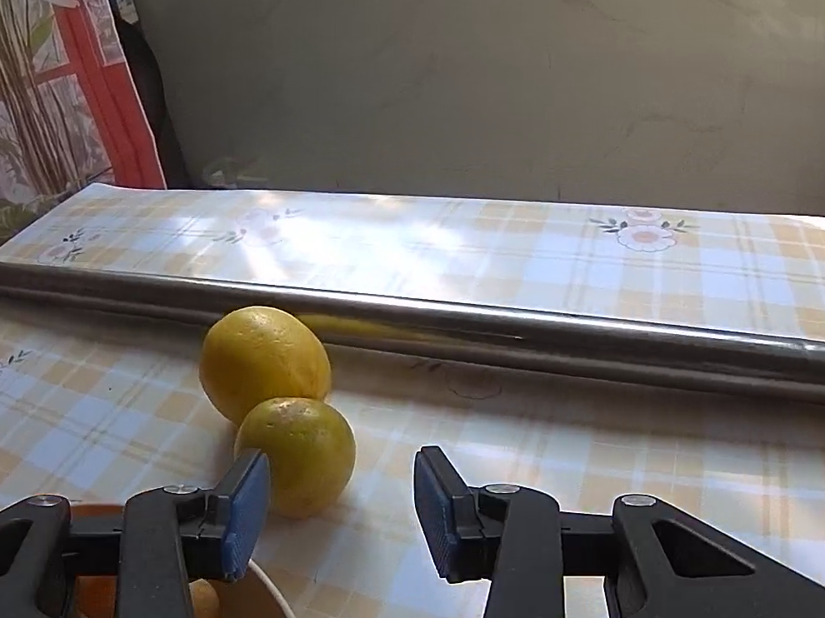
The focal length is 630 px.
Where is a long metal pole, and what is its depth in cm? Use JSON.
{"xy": [634, 351], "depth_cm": 24.8}
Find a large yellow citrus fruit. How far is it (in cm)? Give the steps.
Position in the image: (306, 441)
Opposite edges: (267, 400), (332, 502)
Apparent span = √((332 − 267)² + (502 − 400)²) = 121 px
Physical span ≈ 4.6 cm
Depth = focal length × physical span ÷ apparent span = 630 × 4.6 ÷ 121 = 24.0 cm
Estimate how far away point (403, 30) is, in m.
1.334
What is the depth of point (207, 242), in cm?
47.8
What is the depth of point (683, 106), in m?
1.137
